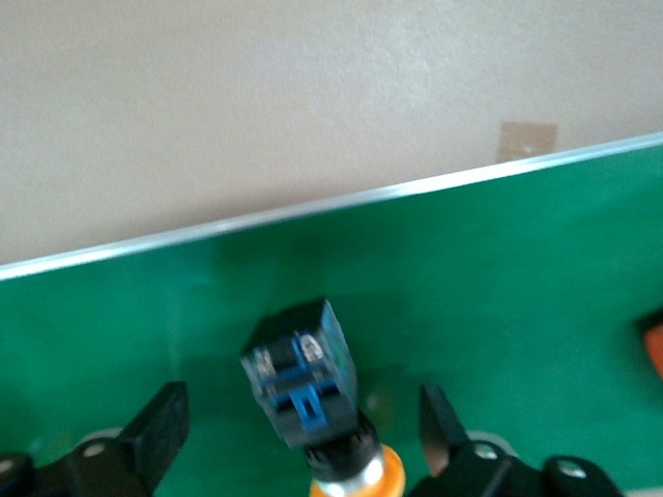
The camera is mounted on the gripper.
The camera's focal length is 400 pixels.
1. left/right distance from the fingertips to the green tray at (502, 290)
Right 0.08 m.
